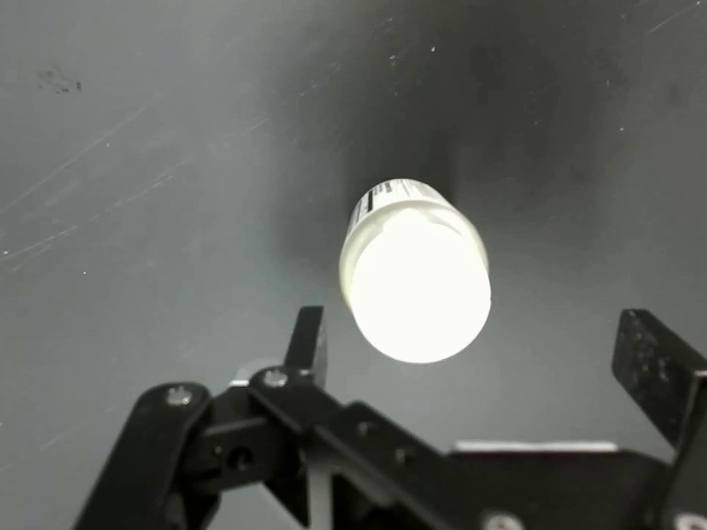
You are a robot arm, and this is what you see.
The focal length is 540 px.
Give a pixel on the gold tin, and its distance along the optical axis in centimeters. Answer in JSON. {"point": null, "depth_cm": null}
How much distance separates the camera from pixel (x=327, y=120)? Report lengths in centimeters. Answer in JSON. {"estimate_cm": 24.8}
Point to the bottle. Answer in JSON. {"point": [418, 291]}
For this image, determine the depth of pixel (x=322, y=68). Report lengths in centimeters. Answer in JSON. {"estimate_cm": 24.2}
